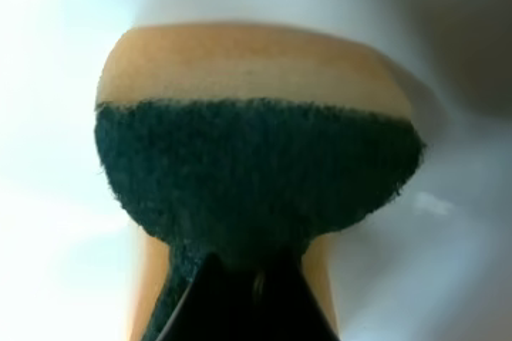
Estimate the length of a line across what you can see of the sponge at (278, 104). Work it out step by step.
Real size ≈ 5.9 cm
Edge pixels: (122, 201), (370, 49)
Apparent size = √((370 - 122)² + (201 - 49)²) = 291 px
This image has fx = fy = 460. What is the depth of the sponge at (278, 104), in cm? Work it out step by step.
Depth = focal length × real size / apparent size = 460 × 5.9 / 291 = 9.3 cm
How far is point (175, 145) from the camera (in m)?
0.086
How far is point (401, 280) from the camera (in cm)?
11.9
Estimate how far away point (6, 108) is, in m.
0.094
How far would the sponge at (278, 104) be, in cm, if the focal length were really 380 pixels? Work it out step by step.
Depth = focal length × real size / apparent size = 380 × 5.9 / 291 = 7.7 cm
